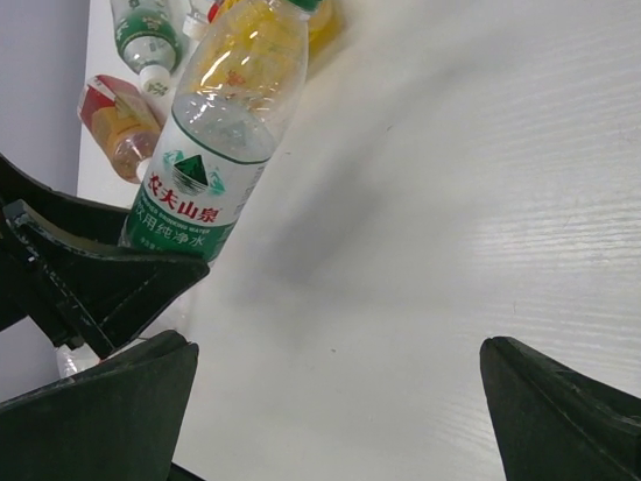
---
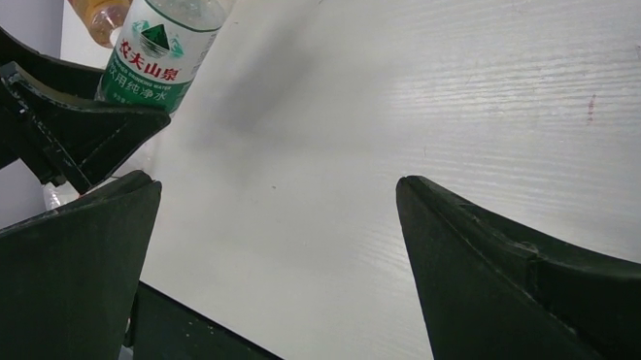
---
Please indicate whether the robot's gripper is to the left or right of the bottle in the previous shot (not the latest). Right
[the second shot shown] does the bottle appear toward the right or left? Left
